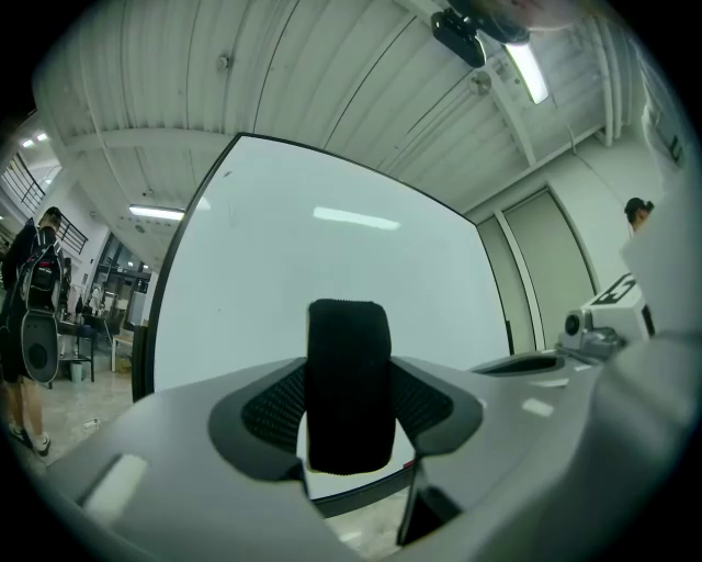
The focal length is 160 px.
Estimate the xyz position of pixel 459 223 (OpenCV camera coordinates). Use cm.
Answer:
(47.5, -24.7, 63.2)

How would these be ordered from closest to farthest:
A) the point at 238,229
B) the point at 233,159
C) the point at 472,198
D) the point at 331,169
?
the point at 238,229 < the point at 233,159 < the point at 331,169 < the point at 472,198

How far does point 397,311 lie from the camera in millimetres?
337

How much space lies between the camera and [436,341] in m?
0.36

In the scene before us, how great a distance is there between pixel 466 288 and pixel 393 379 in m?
0.54

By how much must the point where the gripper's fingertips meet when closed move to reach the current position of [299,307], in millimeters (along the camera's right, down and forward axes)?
(-89, -8, 146)

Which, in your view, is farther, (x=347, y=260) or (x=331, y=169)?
(x=331, y=169)

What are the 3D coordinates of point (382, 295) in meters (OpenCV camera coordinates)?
(0.064, 0.033, 0.333)

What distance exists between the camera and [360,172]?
44.3 centimetres

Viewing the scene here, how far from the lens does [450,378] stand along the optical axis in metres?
0.06

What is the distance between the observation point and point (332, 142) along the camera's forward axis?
1215 mm

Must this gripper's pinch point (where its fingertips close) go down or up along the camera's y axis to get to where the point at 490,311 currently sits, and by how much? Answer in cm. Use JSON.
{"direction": "down", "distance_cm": 7.0}

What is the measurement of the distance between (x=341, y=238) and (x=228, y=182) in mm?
266

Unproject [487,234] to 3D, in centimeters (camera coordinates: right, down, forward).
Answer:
(183.3, -60.7, 181.0)

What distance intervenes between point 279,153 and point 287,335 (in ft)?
1.41

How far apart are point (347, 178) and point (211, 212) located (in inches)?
13.21

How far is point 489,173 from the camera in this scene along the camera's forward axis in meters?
1.40

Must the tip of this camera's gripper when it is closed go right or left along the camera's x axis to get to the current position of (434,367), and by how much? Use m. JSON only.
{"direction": "right", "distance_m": 0.034}

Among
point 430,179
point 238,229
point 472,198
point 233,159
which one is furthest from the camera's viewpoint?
point 472,198

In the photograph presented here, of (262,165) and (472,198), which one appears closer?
(262,165)

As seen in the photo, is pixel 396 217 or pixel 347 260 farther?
pixel 396 217

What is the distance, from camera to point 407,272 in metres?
0.39

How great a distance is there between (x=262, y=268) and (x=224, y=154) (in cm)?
32.8

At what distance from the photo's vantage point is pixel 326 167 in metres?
0.39

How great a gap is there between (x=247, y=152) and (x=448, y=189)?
6.924 ft

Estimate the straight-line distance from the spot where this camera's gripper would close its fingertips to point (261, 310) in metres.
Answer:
0.18

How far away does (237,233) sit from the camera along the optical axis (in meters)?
0.25
